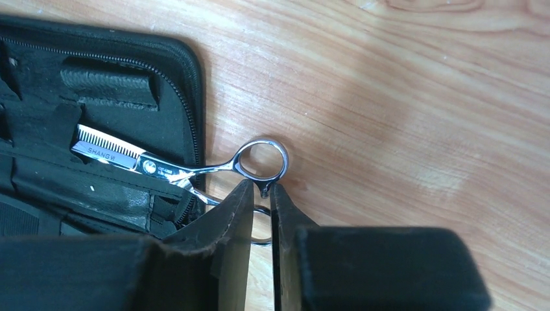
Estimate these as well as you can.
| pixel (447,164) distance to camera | 0.12 m |
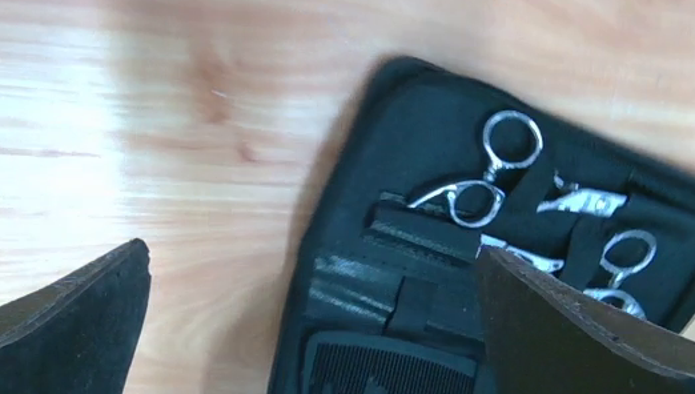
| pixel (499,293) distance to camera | 0.13 m |
